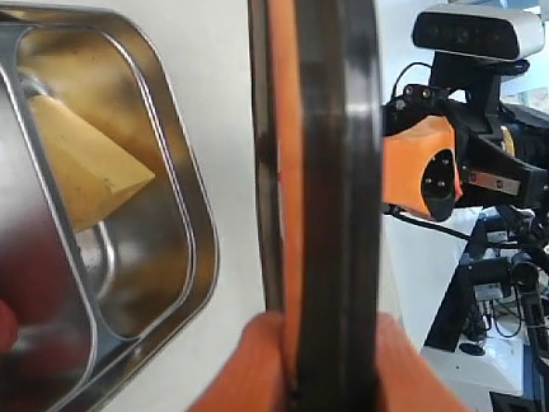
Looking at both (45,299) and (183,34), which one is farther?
(183,34)

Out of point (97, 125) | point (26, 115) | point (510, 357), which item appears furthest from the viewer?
point (510, 357)

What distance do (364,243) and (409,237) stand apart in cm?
99.6

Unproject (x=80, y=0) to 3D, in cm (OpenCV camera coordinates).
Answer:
(-11.4, -12.1, 37.8)

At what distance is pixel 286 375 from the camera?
0.099 meters

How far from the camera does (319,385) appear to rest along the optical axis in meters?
0.085

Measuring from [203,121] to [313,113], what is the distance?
1.375ft

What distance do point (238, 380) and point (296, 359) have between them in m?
0.011

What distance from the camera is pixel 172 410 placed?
0.387 meters

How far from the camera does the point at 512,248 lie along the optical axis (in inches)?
61.18

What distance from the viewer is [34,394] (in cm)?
25.4

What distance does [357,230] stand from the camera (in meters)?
0.077

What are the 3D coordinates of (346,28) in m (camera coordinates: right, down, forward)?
(0.008, -0.021, 0.073)

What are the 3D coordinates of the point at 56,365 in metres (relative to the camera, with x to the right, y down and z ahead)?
(-0.088, 0.065, 0.265)

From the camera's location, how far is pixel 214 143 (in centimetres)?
49.3

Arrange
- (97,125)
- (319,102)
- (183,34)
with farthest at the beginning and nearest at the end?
(183,34)
(97,125)
(319,102)

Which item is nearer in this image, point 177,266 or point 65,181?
point 65,181

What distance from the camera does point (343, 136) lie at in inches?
2.88

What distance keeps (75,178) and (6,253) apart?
4.9 cm

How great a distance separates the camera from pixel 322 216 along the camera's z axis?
0.077m

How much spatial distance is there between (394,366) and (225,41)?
48.2 centimetres

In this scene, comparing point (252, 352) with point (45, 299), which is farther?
point (45, 299)

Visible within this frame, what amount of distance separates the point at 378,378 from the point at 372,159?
35 mm
